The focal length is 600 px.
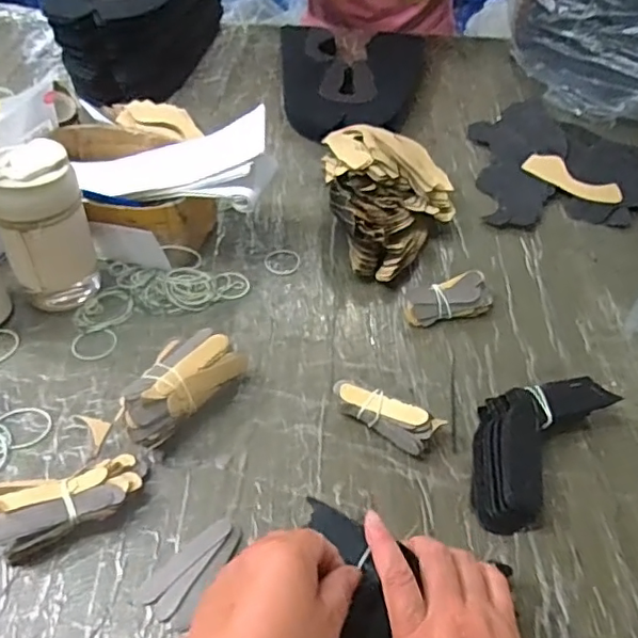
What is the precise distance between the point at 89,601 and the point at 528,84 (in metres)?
0.963

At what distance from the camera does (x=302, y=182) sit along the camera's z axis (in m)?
0.791

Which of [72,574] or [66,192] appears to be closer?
[72,574]

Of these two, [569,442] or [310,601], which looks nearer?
[310,601]

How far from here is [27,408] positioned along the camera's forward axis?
532 millimetres

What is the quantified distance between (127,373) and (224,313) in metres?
0.115

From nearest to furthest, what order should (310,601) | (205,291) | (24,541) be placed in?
1. (310,601)
2. (24,541)
3. (205,291)

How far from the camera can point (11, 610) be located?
1.365 feet

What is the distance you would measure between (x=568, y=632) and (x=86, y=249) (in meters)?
0.534

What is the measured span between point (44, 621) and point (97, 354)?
0.243 meters

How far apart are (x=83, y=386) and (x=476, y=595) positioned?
1.251ft

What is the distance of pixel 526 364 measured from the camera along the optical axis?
0.594 m

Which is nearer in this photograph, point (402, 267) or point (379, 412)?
point (379, 412)

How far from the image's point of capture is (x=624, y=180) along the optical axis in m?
0.792

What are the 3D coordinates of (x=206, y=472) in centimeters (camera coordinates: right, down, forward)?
(-9.4, 12.8, 50.0)

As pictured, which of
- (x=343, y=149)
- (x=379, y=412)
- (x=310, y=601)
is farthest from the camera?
(x=343, y=149)

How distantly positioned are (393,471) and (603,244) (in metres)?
0.412

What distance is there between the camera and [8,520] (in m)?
0.426

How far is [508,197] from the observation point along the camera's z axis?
30.49 inches

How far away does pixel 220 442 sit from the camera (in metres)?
0.519

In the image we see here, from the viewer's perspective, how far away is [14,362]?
0.567 meters

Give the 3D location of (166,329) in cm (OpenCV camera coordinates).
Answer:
(-15.3, 1.0, 60.4)

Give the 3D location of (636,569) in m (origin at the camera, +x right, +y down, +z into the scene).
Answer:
(0.241, 0.190, 0.455)
